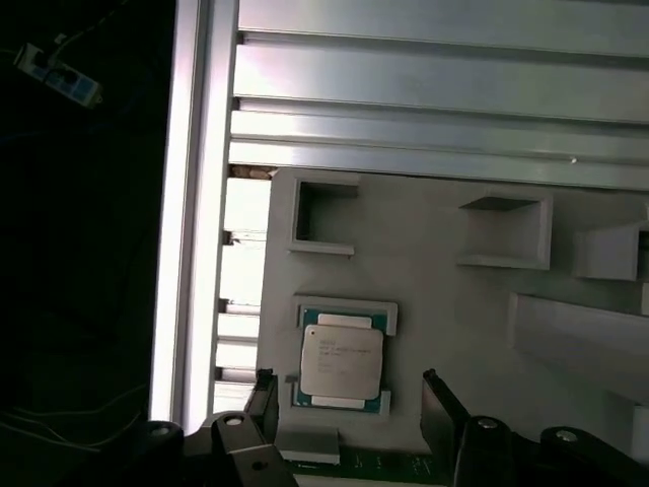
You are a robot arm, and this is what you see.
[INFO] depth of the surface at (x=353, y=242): 23.1 centimetres
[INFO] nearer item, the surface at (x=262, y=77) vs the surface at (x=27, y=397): The surface at (x=262, y=77)
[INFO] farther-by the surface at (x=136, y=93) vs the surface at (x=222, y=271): 82.1 centimetres
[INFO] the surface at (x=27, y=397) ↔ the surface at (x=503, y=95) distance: 131.4 centimetres
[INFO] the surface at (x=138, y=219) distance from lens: 105.6 centimetres
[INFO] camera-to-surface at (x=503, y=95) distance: 23.6 centimetres
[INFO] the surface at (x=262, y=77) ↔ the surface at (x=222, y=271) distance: 11.8 centimetres
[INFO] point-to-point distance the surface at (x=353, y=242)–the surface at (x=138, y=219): 97.1 centimetres
